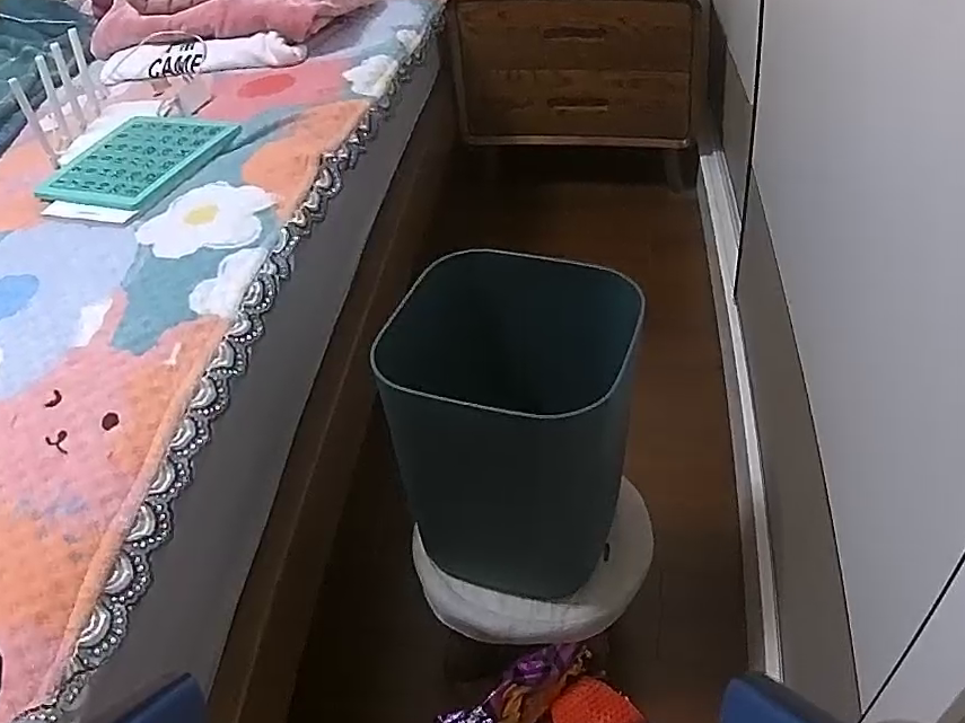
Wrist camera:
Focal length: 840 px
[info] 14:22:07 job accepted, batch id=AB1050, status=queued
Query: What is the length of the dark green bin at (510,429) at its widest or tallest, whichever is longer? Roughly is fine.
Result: 339mm
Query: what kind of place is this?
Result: it looks like a narrow gap in a bedroom, between a bed and some pale cabinet doors.
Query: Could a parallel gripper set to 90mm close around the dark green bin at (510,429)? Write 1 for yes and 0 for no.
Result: 0
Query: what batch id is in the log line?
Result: AB1050
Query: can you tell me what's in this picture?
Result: a dark green bin sits on a low white round seat beside a bed with a colourful cover, with a wooden drawer unit at the far end and pale panels on the right.
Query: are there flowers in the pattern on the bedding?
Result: yes, white ones
